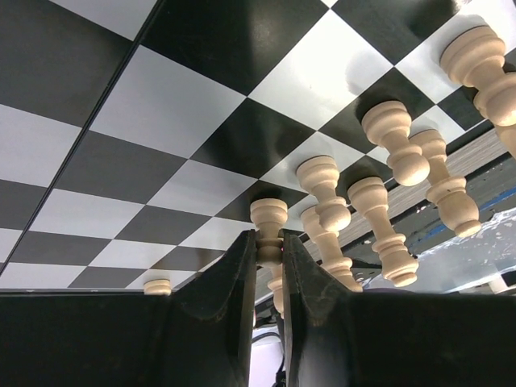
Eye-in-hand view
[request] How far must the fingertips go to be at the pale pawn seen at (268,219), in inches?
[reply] 0.3in
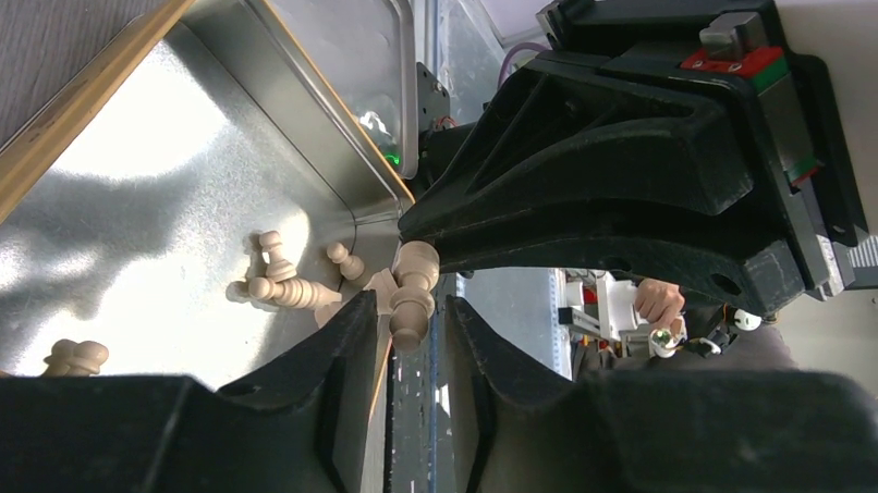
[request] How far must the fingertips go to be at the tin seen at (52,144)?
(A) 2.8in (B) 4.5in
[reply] (B) 4.5in
